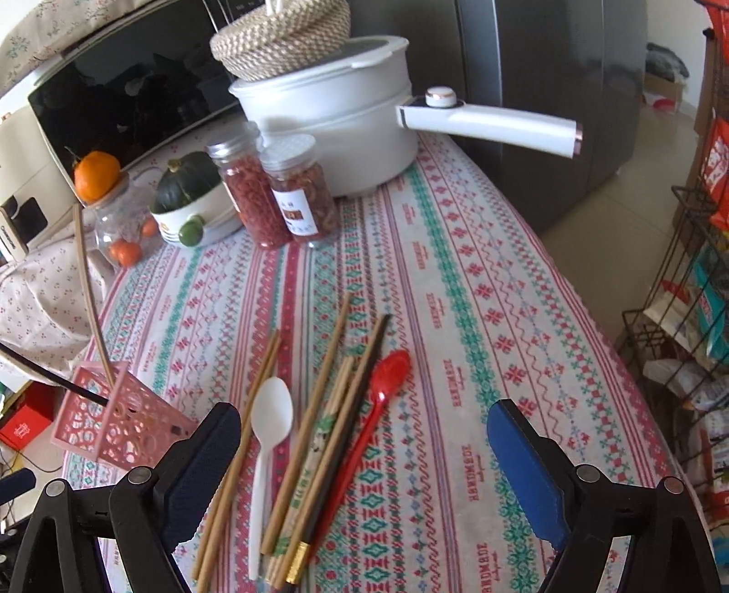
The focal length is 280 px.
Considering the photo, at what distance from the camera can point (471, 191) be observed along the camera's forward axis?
0.387 metres

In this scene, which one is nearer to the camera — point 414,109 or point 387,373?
point 387,373

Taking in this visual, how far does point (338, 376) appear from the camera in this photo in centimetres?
26.5

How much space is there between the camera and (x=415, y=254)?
1.113 ft

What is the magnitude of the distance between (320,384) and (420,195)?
266 millimetres

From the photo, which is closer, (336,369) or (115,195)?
(336,369)

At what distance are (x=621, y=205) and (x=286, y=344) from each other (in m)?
1.057

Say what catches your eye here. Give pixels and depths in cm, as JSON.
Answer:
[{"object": "red spoon", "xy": [373, 418], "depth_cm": 23.9}, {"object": "white spoon", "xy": [267, 438], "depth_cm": 23.4}]

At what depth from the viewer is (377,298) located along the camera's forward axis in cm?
31.4

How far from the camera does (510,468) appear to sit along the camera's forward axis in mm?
89

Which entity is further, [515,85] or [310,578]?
[515,85]

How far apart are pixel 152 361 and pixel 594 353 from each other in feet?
1.422

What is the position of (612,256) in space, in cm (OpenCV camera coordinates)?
(62.9, -12.8, 67.9)

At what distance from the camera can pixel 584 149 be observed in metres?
0.630

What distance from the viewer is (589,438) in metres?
0.185

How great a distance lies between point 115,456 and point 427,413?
0.741 ft

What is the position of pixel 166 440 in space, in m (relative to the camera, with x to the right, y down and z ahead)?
(-0.159, 0.107, 0.217)

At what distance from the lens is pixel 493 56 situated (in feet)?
1.166
